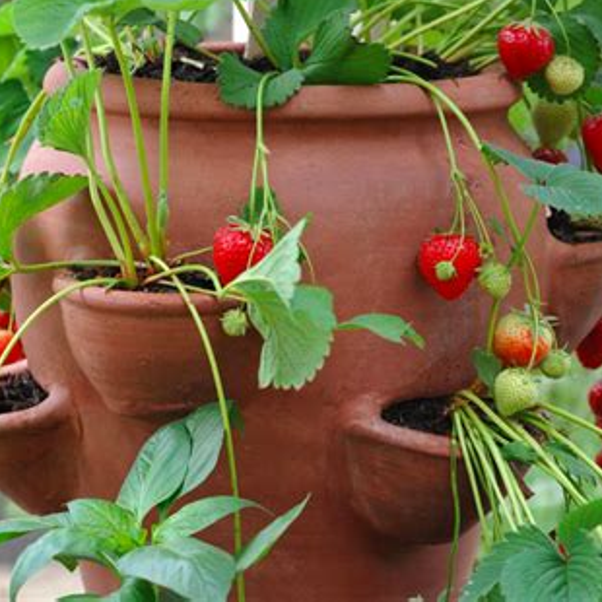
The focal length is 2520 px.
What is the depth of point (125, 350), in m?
1.278
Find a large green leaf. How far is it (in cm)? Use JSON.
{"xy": [560, 185], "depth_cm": 127.3}
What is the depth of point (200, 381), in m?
1.301
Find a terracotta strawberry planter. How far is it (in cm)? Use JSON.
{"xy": [360, 375], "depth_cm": 132.4}
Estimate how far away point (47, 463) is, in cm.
139.2
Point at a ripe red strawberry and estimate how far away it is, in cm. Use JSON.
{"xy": [449, 263], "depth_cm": 128.8}
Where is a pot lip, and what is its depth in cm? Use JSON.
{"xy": [303, 100], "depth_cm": 131.3}
